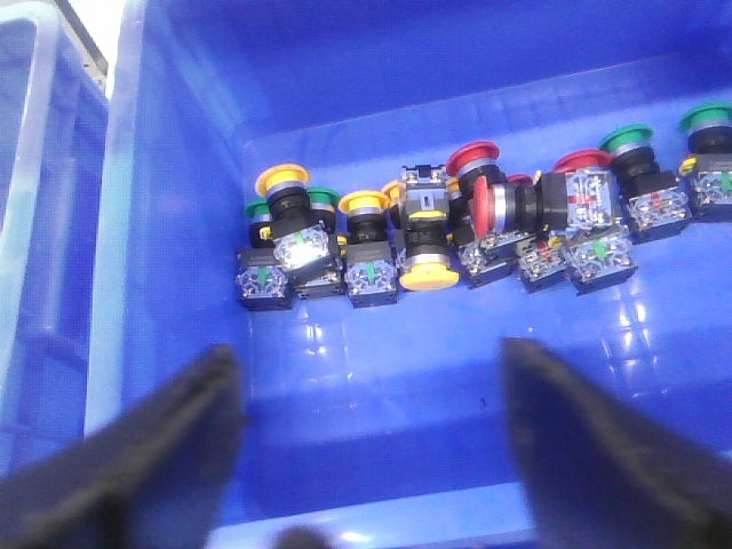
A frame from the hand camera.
- ok so the surface at 119,177 and the deep blue plastic crate near 378,379, which one is further away from the camera in this shot
Answer in JSON.
- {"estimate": "deep blue plastic crate near 378,379"}
- Estimate, in the real 3D scene, the distance from the surface at 703,180 to the deep blue plastic crate near 378,379. Measure in cm. A rough figure will do. Answer in JSON.
- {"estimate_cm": 25}
- Depth reading at the surface at 700,106 in cm? A rough figure will do. Answer in JSON.
- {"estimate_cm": 39}
- For this image, determine the depth of the surface at 660,206. Measure in cm. A rough figure will do. Answer in JSON.
- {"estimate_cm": 37}
- From the viewpoint of this shot, is the surface at 413,229 under 19 cm away? Answer in JSON.
- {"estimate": false}
- Depth of the surface at 602,300 minus depth of the surface at 106,446 in cm? A rough figure will do. Answer in JSON.
- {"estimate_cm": 30}
